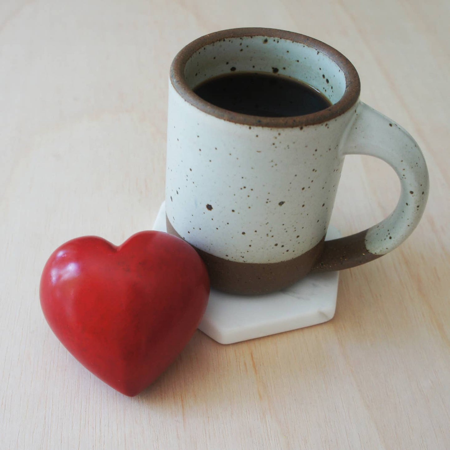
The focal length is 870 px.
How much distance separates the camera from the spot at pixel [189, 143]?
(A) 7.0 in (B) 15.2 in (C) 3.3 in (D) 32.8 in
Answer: B
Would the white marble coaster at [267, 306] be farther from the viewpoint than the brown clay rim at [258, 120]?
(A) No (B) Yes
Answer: B
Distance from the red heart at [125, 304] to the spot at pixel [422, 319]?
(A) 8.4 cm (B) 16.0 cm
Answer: B
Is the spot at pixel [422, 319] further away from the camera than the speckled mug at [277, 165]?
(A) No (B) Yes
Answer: B
